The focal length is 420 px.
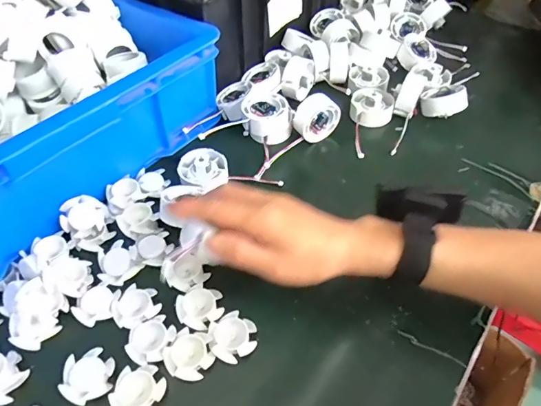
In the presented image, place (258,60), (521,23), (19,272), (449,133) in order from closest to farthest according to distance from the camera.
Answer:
1. (19,272)
2. (449,133)
3. (258,60)
4. (521,23)

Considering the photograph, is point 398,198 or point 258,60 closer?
point 398,198

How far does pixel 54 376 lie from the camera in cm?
34.1

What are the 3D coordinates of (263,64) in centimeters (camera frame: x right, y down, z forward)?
(-0.9, -18.9, 57.6)

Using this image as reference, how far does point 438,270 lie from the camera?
32.4 cm

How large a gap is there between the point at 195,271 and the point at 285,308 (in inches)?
3.60

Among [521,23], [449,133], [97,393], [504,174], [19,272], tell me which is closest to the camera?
[97,393]

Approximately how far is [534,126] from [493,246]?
0.307 metres

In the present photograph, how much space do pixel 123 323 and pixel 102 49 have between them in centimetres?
32.5

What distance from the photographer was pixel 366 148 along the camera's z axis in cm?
51.9

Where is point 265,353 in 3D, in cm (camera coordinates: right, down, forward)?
(-0.4, 12.8, 35.9)

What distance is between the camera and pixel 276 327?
373 mm

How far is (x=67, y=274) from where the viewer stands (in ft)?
1.273

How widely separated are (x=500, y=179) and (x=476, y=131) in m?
0.082

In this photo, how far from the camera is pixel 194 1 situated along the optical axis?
46.6 cm

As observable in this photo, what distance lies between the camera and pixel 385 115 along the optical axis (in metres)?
0.541

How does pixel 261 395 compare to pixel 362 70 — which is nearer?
pixel 261 395

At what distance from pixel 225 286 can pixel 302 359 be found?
0.313 feet

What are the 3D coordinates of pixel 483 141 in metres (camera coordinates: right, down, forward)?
(0.263, -0.076, 0.522)

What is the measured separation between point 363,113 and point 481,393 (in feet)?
2.545

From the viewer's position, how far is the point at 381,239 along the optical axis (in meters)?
0.323

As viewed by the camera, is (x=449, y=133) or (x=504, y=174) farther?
(x=449, y=133)

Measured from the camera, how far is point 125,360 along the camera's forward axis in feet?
1.154
